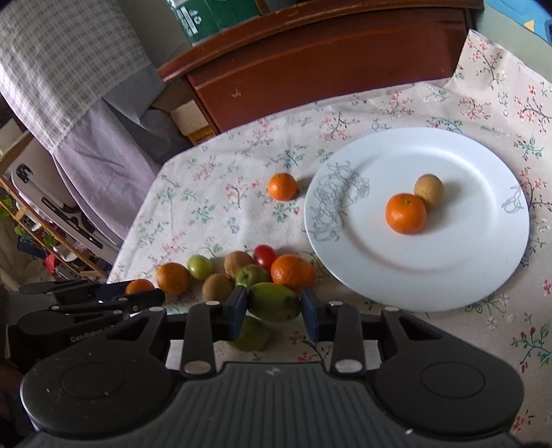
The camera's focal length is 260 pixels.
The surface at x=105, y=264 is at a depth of 79.6 centimetres.
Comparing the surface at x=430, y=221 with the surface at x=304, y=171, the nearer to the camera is the surface at x=430, y=221.
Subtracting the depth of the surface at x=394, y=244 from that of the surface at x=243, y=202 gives 10.8 centimetres.
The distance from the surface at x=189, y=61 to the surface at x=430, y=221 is 35.9 centimetres.
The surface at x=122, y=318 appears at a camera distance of 15.7 centimetres.
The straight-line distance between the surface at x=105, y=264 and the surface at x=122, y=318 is 81.6 centimetres.
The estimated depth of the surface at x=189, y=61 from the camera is 29.4 centimetres.
